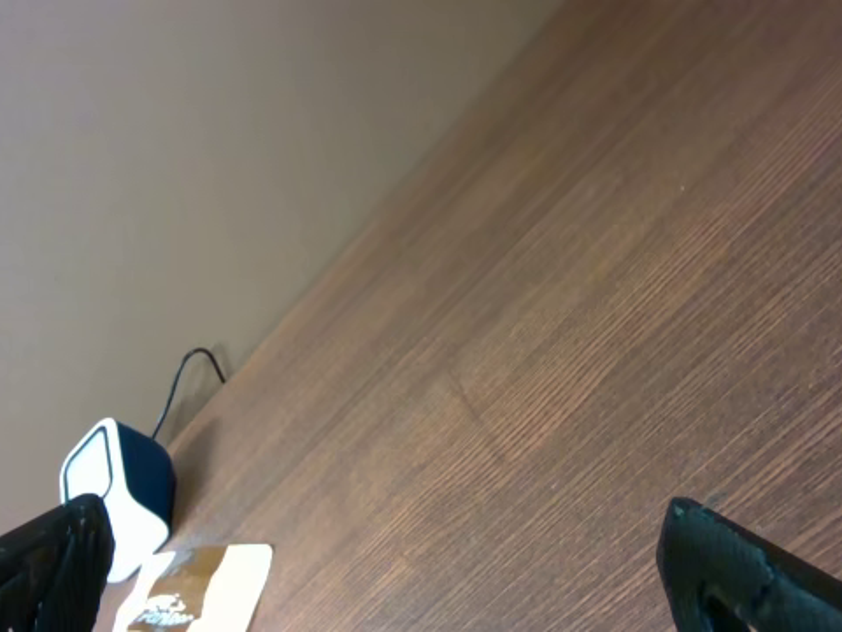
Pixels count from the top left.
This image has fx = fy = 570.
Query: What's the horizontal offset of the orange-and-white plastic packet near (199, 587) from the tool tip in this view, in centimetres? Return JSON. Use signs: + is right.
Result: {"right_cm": -14.0}
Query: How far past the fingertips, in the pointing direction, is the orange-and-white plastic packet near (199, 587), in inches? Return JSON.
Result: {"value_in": 8.8}
